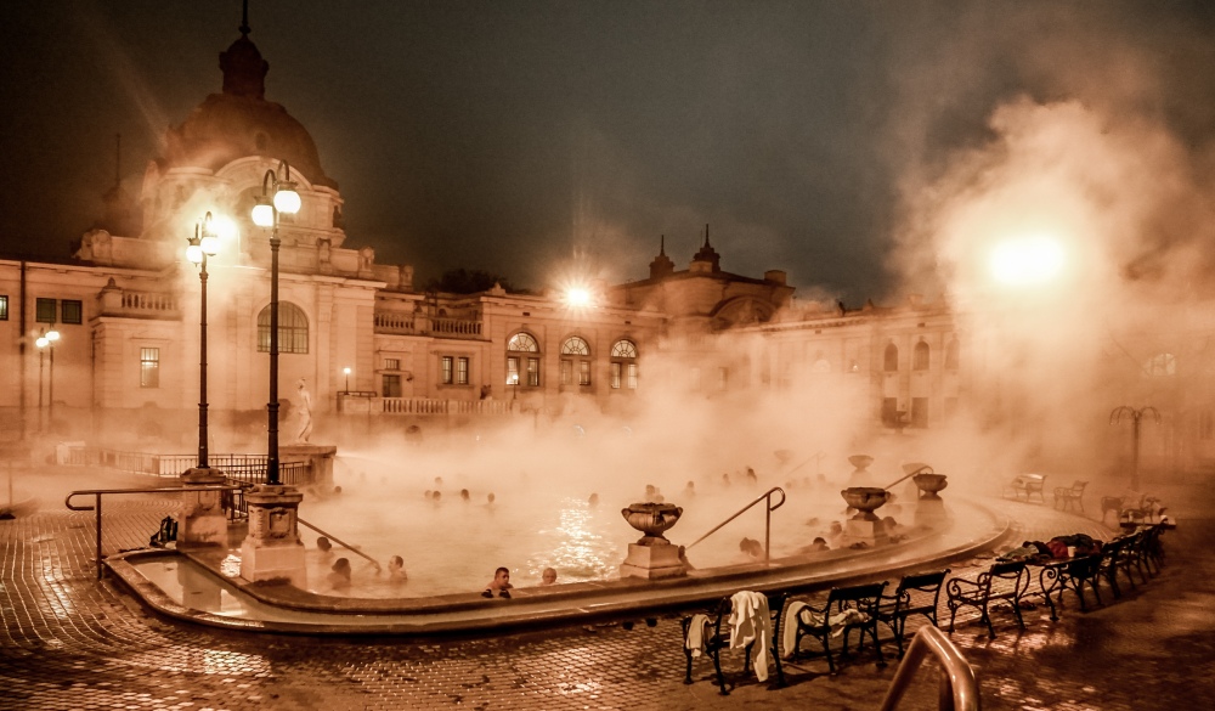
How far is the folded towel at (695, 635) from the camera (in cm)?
728.5
